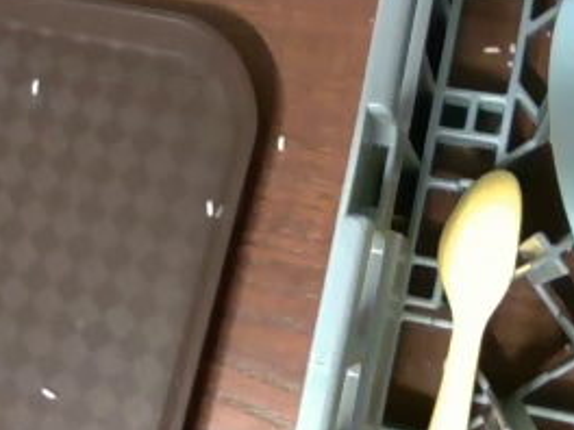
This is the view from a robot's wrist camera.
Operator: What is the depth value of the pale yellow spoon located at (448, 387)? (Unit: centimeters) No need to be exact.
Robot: Depth: 24 centimeters.
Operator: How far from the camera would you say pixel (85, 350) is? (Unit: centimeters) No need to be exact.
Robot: About 31 centimeters.
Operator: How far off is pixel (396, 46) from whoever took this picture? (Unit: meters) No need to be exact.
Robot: Roughly 0.20 meters from the viewpoint.
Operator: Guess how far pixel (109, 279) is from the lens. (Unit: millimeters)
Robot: Somewhere near 312 millimeters.
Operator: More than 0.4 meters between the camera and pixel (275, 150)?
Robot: no
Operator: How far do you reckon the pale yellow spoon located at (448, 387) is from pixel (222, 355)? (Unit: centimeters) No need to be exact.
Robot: Close to 10 centimeters.
